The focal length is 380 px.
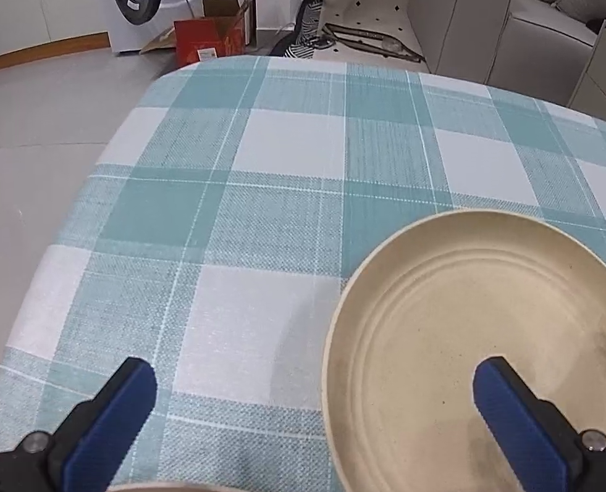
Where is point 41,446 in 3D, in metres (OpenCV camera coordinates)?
(-0.058, 0.043, 0.060)

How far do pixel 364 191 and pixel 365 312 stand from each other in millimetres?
93

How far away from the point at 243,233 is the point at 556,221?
226 millimetres

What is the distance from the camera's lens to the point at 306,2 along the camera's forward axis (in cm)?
149.2

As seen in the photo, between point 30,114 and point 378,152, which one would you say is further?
point 30,114

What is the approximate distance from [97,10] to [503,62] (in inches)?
65.00

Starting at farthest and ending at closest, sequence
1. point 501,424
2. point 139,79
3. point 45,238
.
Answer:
point 139,79, point 45,238, point 501,424

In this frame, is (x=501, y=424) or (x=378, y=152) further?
(x=378, y=152)

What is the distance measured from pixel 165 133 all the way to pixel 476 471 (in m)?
0.303

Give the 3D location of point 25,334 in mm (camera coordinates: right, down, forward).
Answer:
(-161, 50, 171)

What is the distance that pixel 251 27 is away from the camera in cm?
131.7

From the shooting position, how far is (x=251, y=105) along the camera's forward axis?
0.300 meters

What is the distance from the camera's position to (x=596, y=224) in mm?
238

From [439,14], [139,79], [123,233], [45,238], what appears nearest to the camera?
[123,233]

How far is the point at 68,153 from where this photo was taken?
0.966 meters

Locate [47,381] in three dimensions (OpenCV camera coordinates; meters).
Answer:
(-0.136, 0.071, 0.158)

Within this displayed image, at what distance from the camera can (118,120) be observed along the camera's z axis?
3.467 feet

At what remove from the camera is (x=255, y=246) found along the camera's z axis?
21.5 centimetres

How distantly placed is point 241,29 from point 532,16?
1018 mm

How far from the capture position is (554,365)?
0.564 feet

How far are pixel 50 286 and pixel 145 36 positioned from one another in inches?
56.46

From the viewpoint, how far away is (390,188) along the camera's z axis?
24.6 cm
